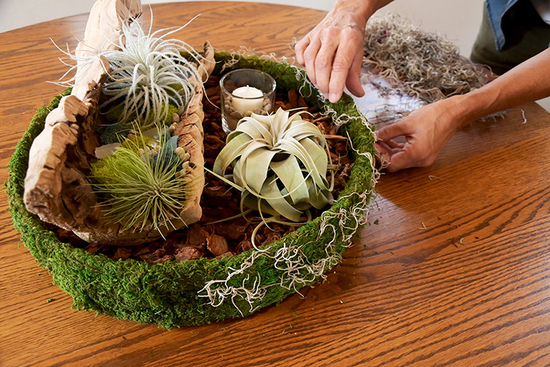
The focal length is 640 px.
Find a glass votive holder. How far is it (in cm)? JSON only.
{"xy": [245, 95], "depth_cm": 85.8}
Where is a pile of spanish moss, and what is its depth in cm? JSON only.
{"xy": [418, 62], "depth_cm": 108.7}
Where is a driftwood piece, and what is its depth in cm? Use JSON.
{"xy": [194, 139], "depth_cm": 76.5}
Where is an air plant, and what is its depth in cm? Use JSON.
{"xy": [144, 74], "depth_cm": 78.1}
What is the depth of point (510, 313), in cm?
73.2
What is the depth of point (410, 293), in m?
0.74
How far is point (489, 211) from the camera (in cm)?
84.6
